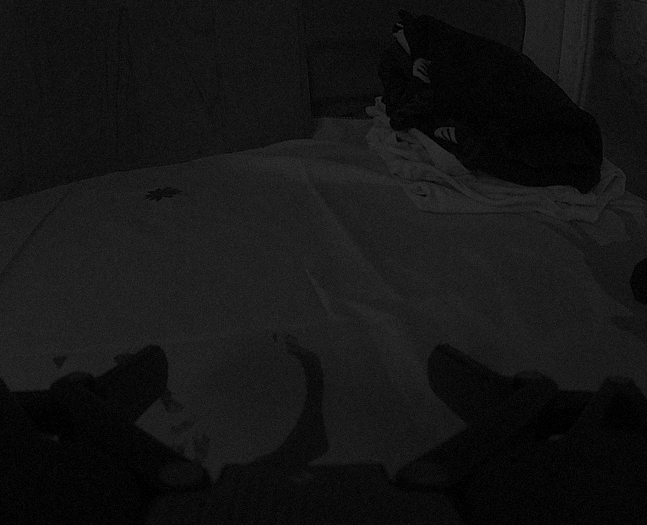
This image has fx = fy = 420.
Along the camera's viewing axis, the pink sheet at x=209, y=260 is twenty-five centimetres out.
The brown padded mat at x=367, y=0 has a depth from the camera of thirty-eight centimetres.
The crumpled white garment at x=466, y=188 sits twenty-eight centimetres from the camera.
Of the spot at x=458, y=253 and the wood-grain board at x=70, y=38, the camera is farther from the wood-grain board at x=70, y=38.
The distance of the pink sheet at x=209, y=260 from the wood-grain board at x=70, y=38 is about twenty-seven centimetres.
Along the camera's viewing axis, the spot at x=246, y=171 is thirty-seven centimetres out.
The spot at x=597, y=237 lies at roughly twenty-six centimetres from the camera.
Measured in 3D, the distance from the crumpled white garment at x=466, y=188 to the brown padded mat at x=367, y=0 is twenty-six centimetres.
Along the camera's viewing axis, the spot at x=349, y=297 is twenty-one centimetres out.
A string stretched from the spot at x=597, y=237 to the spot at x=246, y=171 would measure thirty centimetres.
